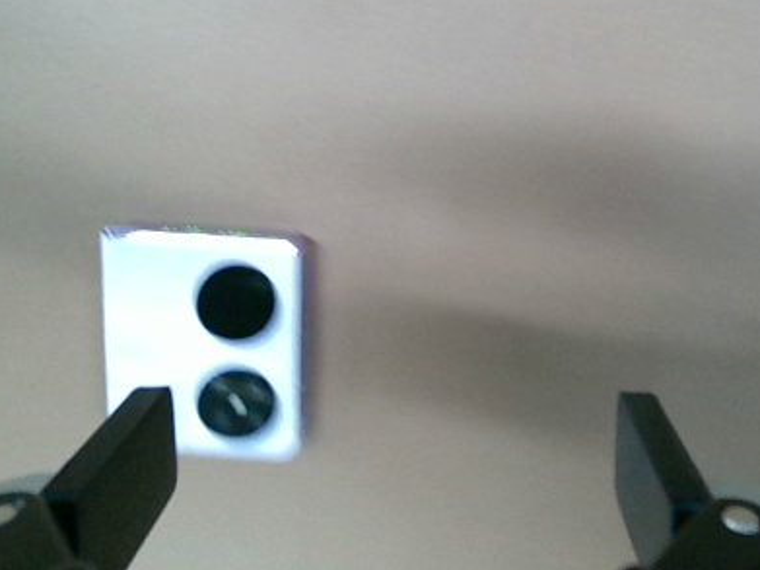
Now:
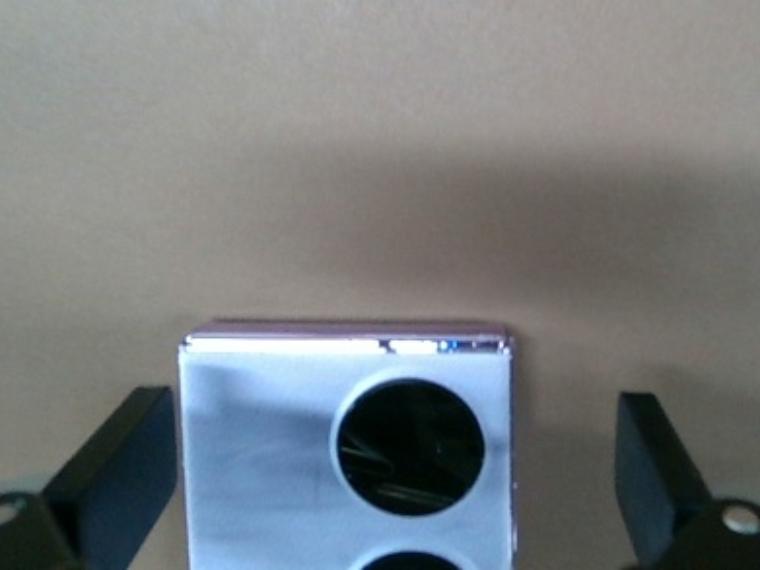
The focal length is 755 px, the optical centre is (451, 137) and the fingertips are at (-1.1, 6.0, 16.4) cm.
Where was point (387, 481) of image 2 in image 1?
[221, 320]
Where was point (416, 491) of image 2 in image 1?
[237, 327]
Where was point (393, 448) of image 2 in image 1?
[226, 302]
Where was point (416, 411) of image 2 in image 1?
[239, 281]
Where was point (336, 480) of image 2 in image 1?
[194, 318]
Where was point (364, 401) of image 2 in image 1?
[216, 279]
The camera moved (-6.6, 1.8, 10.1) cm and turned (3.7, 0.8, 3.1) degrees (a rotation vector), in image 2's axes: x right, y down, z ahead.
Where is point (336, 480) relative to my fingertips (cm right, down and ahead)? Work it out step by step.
Same point in image 1: (194, 318)
Lens distortion: small
Corrected for the turn = (194, 318) rotated by (-3.7, -0.8, -3.1) degrees = (189, 386)
Shift in x = 189 - 336 = -147 px
Pixels from centre = 189 - 451 = -262 px
Depth = (focal length * move right - pixels from centre * move ahead) / shift = (755 * (-6.6) - (-262) * 10.1) / (-147) = (-4983 - (-2646.2)) / (-147) = -2336.8 / (-147) = 15.9 cm
Right of the camera = (x - centre x) * depth / focal length = (336 - 451) * 15.9 / 755 = -2.4 cm
Down from the camera = (y - centre y) * depth / focal length = (480 - 137) * 15.9 / 755 = 7.2 cm
From the fingertips = (right, down, depth) - fingertips = (-2.4, 7.2, 15.9) - (-1.1, 6.0, 16.4) = (-1.3, 1.2, -0.5) cm
Would the fingertips close on that exact spot? maybe
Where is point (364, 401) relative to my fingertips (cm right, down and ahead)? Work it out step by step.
Same point in image 1: (216, 279)
Lens distortion: small
Corrected for the turn = (216, 279) rotated by (-3.7, -0.8, -3.1) degrees = (210, 344)
Shift in x = 210 - 364 = -154 px
Pixels from centre = 210 - 451 = -241 px
Depth = (focal length * move right - pixels from centre * move ahead) / shift = (755 * (-6.6) - (-241) * 10.1) / (-154) = (-4983 - (-2434.1)) / (-154) = -2548.9 / (-154) = 16.6 cm
Right of the camera = (x - centre x) * depth / focal length = (364 - 451) * 16.6 / 755 = -1.9 cm
Down from the camera = (y - centre y) * depth / focal length = (401 - 137) * 16.6 / 755 = 5.8 cm
From the fingertips = (right, down, depth) - fingertips = (-1.9, 5.8, 16.6) - (-1.1, 6.0, 16.4) = (-0.8, -0.2, 0.2) cm
Would the fingertips close on that exact spot? yes
